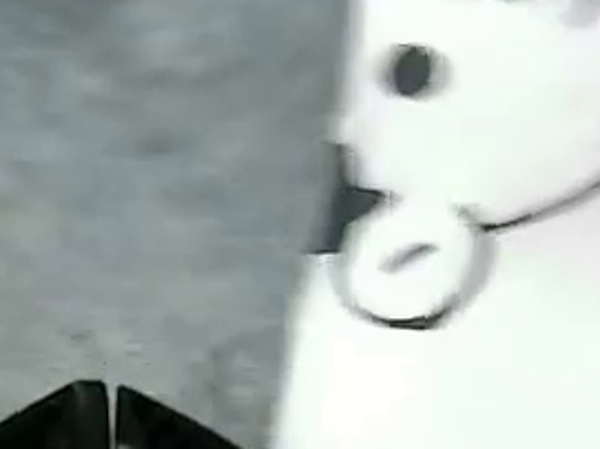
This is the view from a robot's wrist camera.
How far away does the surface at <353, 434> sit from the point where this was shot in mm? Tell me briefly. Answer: Estimated at 219 millimeters.
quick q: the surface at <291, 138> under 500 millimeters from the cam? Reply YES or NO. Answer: YES
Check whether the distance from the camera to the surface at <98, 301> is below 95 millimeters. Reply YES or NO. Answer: NO
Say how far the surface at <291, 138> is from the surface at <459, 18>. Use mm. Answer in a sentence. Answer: I'd say 38 millimeters.
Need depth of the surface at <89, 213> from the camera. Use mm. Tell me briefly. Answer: Somewhere near 197 millimeters.
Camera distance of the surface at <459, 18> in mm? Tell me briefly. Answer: Somewhere near 198 millimeters.
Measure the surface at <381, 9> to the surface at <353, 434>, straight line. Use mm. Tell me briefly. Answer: Somewhere around 89 millimeters.
